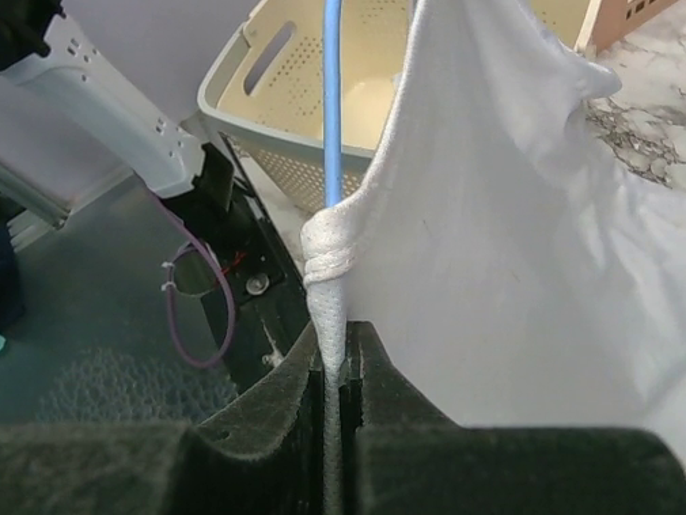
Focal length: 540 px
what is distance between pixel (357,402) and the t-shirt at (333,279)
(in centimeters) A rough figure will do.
~5 cm.
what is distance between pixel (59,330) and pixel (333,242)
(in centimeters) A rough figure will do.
~75 cm.
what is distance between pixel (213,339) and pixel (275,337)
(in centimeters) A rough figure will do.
~8 cm.
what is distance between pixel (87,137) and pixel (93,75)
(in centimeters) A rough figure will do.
~40 cm.
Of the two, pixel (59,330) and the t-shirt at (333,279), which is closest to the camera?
The t-shirt at (333,279).
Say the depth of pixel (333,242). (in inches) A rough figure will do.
~5 in.
